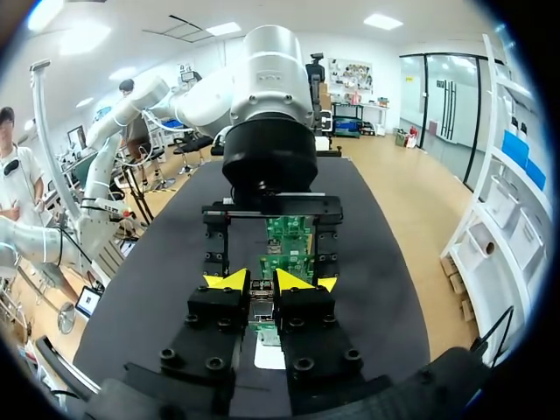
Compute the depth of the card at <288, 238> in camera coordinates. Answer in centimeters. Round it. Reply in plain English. Along the camera's viewing axis, the card at <288, 238> is 26 cm out.
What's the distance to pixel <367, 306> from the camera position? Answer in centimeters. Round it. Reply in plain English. Pixel <367, 306> sits 25 cm from the camera.
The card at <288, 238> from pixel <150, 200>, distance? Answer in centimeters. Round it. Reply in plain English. Straight-line distance, the card at <288, 238> to pixel <150, 200>: 250 cm.
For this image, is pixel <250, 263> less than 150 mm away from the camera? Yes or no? no
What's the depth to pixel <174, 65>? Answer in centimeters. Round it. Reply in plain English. Along the camera's viewing axis, pixel <174, 65> is 312 cm out.
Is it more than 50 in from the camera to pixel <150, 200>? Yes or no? yes
